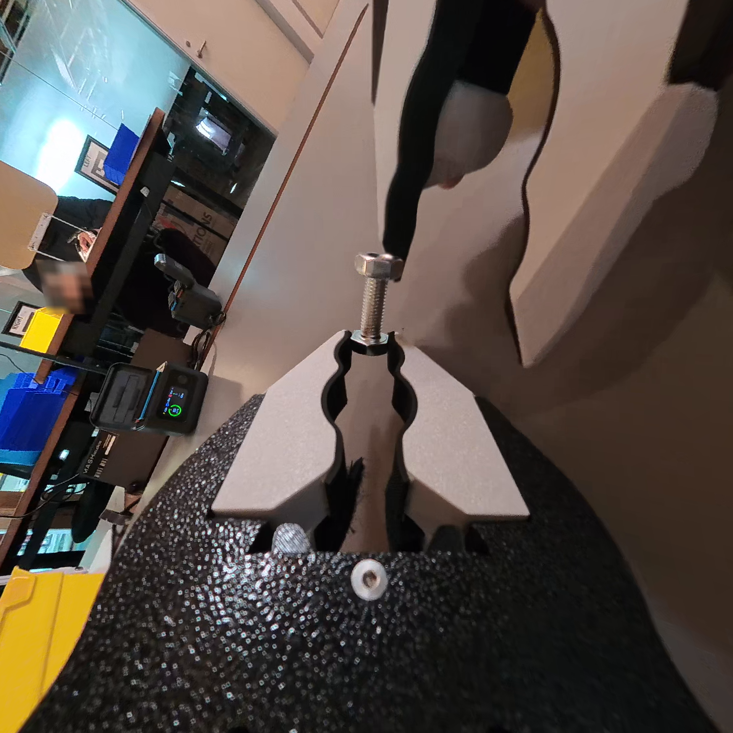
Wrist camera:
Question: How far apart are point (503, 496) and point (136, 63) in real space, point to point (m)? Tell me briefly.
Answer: Point (503, 496) and point (136, 63) sit about 4.351 m from each other.

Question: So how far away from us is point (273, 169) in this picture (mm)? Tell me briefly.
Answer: Seen from the camera, point (273, 169) lies at a depth of 488 mm.

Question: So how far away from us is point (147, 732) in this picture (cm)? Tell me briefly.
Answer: Point (147, 732) is at a depth of 3.6 cm.

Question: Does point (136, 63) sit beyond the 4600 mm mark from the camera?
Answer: No.

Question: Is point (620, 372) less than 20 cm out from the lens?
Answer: Yes.

